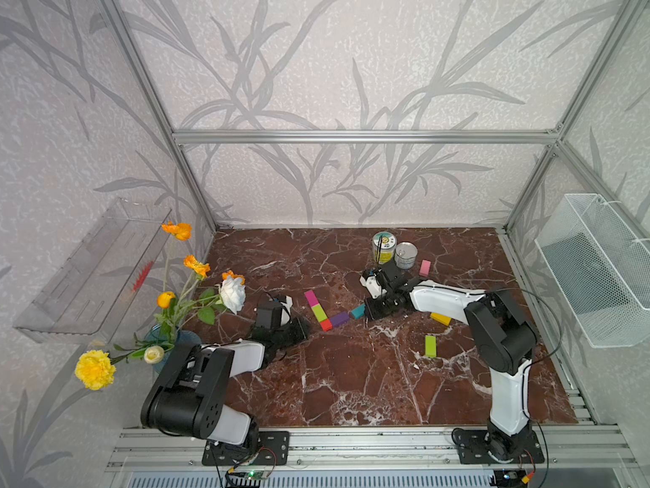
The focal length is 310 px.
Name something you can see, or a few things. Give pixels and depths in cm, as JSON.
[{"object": "purple long block", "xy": [343, 317], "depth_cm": 97.5}, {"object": "lime green long block", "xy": [321, 315], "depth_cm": 97.3}, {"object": "magenta long block", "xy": [312, 298], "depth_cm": 100.6}, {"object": "flower bouquet in glass vase", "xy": [95, 369], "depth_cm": 59.3}, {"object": "silver tin can", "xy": [405, 254], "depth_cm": 107.5}]
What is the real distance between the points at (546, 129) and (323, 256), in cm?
82.9
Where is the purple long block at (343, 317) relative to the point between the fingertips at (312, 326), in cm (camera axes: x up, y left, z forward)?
1.9, -9.6, 3.2
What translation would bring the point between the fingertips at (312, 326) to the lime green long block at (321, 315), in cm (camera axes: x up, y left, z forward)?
2.6, -2.7, 3.0
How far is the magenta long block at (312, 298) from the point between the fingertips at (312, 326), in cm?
9.8
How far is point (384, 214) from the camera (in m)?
1.236
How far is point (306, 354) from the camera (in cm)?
90.7
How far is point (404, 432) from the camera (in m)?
0.785
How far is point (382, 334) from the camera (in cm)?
94.7
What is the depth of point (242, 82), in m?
0.863
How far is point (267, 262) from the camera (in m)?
1.121
